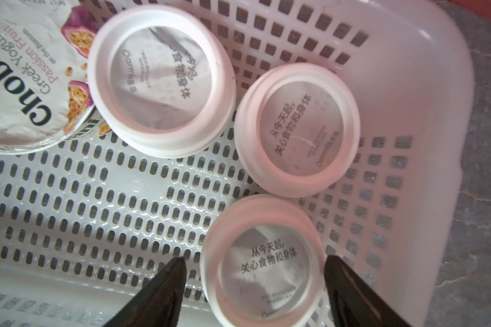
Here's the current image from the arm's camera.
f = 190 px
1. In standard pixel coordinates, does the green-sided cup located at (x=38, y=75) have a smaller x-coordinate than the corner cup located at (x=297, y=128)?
yes
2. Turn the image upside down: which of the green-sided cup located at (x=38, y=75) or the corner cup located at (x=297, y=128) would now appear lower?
the green-sided cup
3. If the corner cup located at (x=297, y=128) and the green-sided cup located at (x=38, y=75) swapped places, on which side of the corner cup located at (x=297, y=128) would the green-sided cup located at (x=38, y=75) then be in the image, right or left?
right
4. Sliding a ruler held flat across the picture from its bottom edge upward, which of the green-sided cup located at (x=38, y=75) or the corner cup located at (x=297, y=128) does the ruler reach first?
the corner cup
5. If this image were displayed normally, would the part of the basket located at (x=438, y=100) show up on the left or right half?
right
